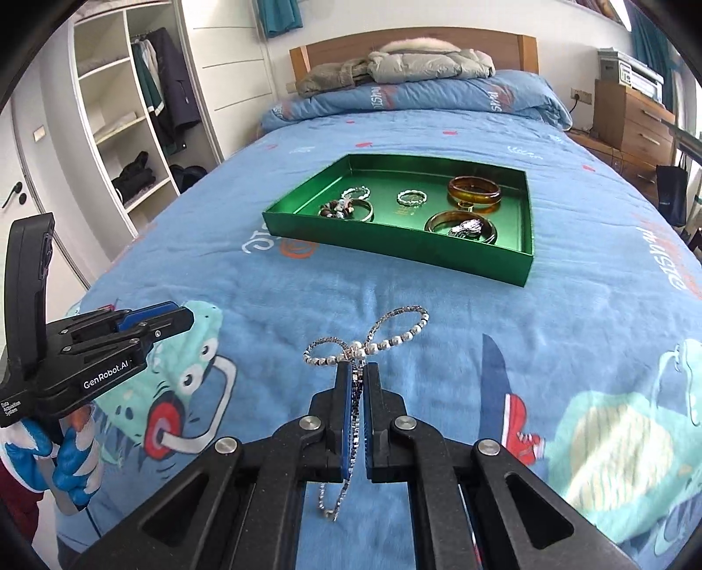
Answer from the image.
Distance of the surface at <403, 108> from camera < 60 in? yes
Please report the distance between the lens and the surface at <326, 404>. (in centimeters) approx. 8.8 cm
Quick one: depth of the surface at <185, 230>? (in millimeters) approx. 432 mm
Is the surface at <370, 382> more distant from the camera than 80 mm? yes
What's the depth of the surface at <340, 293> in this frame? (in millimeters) approx. 239 mm
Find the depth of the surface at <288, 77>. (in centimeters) approx. 141.9 cm
